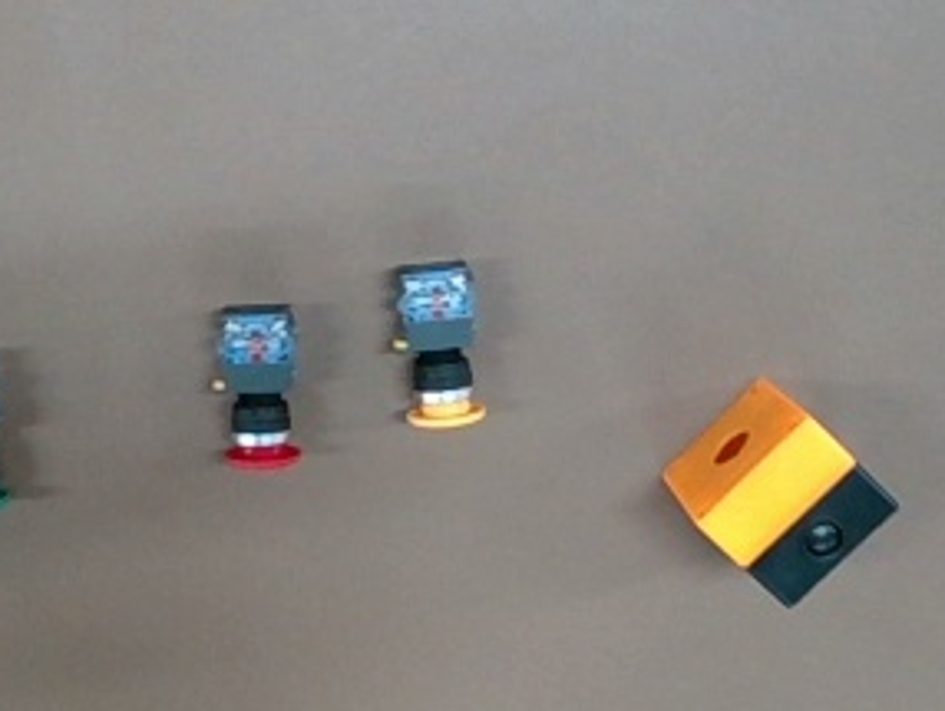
**Question:** What does the orange block measure across?
**Answer:** 7.0 cm

**Question:** Along the viewing direction, how far away is the orange block?
**Answer:** 58.4 cm

